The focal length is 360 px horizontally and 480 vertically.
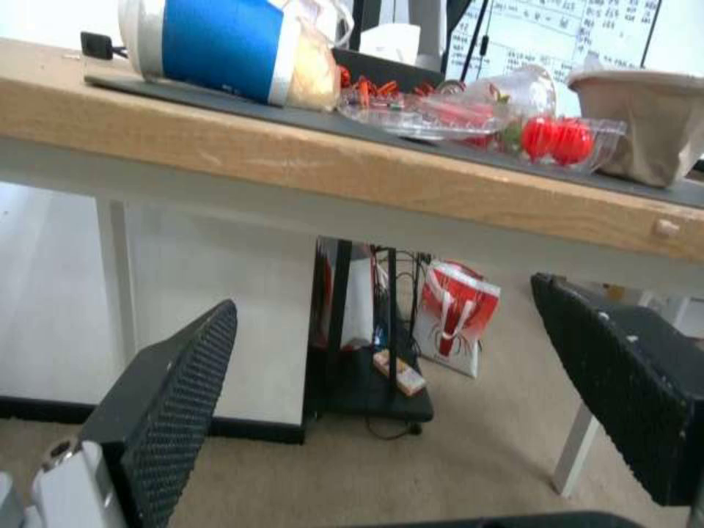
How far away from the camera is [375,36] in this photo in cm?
70.4

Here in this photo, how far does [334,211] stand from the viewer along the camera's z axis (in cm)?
21.2

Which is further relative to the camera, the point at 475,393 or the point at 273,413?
the point at 475,393

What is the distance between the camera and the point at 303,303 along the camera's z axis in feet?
3.030

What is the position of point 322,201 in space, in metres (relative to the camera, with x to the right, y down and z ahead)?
(-0.016, -0.030, 0.208)

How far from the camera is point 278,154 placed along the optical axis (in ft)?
0.613

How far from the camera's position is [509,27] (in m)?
2.385

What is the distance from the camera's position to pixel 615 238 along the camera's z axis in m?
0.210

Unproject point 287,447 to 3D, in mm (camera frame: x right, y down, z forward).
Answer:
(-179, 379, 1020)

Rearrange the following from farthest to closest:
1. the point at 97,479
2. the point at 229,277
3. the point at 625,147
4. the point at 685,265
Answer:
the point at 229,277 > the point at 625,147 > the point at 685,265 > the point at 97,479

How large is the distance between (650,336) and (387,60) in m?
0.662

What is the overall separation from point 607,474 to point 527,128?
1234 mm

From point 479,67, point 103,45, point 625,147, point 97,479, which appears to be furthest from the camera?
point 479,67

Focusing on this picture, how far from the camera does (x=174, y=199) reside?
0.207 meters

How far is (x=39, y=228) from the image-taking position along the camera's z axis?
0.822 m

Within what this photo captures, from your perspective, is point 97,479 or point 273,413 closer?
point 97,479

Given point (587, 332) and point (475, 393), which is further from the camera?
point (475, 393)

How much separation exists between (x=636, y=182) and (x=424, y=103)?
202 millimetres

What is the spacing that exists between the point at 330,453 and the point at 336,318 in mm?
291

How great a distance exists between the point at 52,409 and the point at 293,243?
740mm

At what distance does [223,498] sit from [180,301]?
378 millimetres

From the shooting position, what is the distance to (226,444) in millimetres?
993

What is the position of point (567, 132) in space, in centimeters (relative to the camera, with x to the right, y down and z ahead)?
(16.2, -7.8, 26.5)
